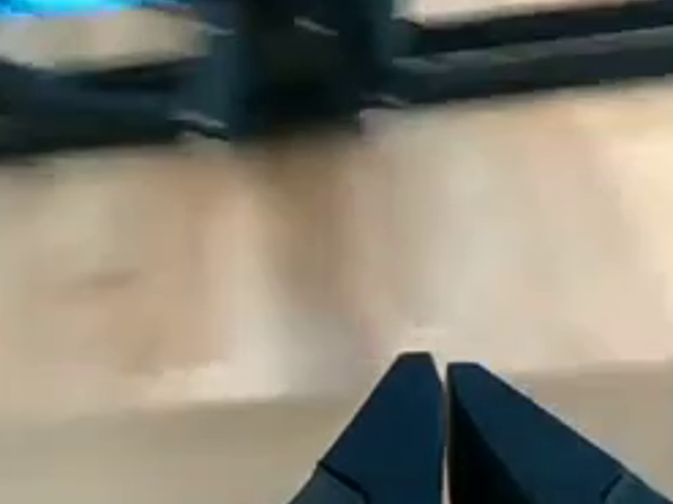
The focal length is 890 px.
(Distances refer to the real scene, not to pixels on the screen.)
The spot at pixel (159,230) and the spot at pixel (611,143) are 26.2 cm apart.
The spot at pixel (197,355) is at a depth of 42.7 cm.
The z-distance from the camera to the spot at pixel (369,254) is 46.3 cm.
Measured point to point, the spot at pixel (369,254) and the spot at pixel (467,475) are 37.7 cm apart.
The distance between the camera and the spot at pixel (611,143) comes out to 50.5 cm.
From the lens, the spot at pixel (339,172) is about 51.3 cm away.
The range from the camera to the spot at pixel (467,475) is 8.6 cm.
Relative to the camera, the spot at pixel (159,230) sits at a depth of 49.5 cm.
